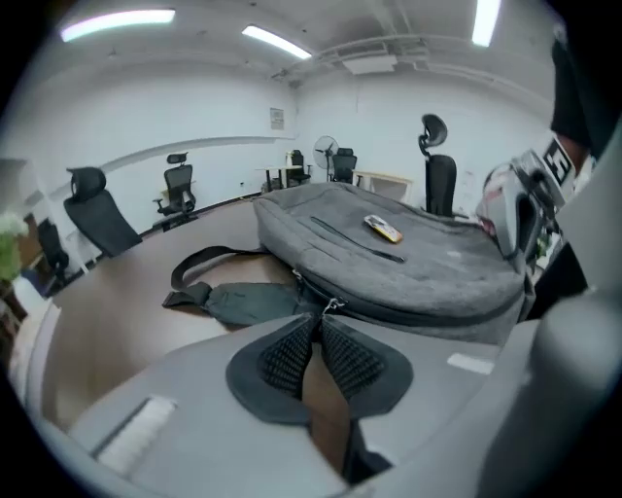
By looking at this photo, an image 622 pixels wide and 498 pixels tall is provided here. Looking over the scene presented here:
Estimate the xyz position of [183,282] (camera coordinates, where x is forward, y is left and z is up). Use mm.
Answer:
(185, 208, -61)

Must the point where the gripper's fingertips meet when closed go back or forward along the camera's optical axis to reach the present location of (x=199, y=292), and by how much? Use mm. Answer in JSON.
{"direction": "forward", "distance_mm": 41}

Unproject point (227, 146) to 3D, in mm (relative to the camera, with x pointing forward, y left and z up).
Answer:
(2448, 1771, 2040)

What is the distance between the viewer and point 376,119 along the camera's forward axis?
89.84 inches

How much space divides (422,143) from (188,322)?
43.63 inches

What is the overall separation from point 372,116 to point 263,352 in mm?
3703

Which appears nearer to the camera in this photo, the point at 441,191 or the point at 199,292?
the point at 199,292

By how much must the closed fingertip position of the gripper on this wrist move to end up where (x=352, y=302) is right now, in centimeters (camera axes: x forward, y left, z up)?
(1.0, -2.6, 0.3)

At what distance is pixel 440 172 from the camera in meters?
0.595

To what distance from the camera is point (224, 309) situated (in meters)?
0.140

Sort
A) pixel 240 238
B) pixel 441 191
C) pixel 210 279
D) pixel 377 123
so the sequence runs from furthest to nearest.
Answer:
pixel 377 123 → pixel 441 191 → pixel 240 238 → pixel 210 279

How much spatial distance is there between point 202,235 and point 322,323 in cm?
33.3

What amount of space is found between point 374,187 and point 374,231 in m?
2.936

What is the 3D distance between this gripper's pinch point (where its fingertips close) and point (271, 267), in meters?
0.130

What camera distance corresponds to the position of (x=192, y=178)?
216.8cm

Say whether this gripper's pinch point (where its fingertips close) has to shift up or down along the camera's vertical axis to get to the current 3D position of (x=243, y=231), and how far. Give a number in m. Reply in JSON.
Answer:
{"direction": "up", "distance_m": 0.084}

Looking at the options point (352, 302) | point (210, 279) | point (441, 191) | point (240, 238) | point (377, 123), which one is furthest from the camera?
point (377, 123)

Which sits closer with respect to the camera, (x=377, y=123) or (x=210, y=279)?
(x=210, y=279)

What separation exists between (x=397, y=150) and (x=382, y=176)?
0.747m

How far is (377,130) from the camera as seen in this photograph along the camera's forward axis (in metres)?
2.379

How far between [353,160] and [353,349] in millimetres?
3330

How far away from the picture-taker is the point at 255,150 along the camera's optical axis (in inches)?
116.52

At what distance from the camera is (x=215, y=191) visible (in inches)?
103.39

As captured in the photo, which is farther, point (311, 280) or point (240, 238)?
point (240, 238)

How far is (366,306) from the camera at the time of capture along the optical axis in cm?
11.6

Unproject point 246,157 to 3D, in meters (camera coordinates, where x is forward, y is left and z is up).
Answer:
(2.869, 1.521, 1.991)

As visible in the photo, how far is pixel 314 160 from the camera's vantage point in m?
3.553
